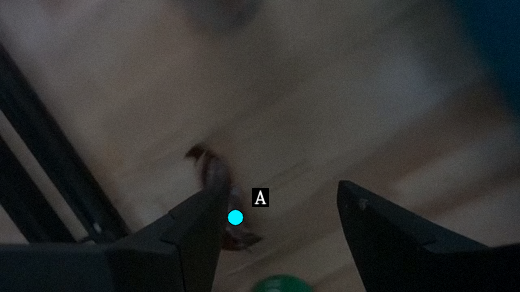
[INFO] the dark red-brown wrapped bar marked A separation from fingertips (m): 0.107
